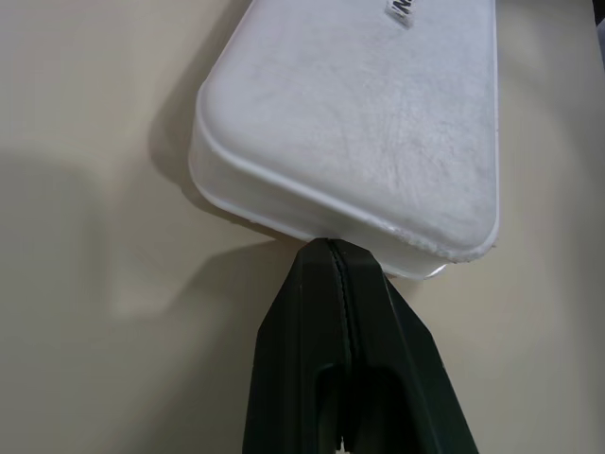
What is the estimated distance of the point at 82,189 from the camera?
90 mm

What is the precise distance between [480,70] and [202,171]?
3.48 inches

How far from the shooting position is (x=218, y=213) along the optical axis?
99 millimetres

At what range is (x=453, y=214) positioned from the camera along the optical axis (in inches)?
3.37

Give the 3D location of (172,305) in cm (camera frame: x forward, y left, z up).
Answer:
(8.7, 3.0, -1.8)

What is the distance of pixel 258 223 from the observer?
0.10 m

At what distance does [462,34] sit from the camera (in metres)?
0.12

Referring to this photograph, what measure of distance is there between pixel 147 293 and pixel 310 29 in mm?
77

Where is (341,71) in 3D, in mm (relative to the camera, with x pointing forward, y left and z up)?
(93, -10, 39)

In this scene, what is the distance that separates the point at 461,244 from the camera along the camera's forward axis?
0.09 m

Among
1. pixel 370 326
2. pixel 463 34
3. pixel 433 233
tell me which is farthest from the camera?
pixel 463 34

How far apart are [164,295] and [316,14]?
0.08 meters

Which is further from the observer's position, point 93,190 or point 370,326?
point 93,190

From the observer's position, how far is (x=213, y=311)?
0.09 metres

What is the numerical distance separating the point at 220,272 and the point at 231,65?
49 millimetres

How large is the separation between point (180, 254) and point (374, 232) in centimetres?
4.8

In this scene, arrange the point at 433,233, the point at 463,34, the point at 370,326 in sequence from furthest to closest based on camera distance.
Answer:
the point at 463,34
the point at 433,233
the point at 370,326

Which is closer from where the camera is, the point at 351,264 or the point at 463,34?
the point at 351,264

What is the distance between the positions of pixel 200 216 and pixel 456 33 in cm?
9.5

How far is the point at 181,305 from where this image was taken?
8.8cm

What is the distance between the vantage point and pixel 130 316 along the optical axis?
8.3cm

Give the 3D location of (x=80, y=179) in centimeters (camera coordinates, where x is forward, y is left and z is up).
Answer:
(9.1, 5.4, 1.2)
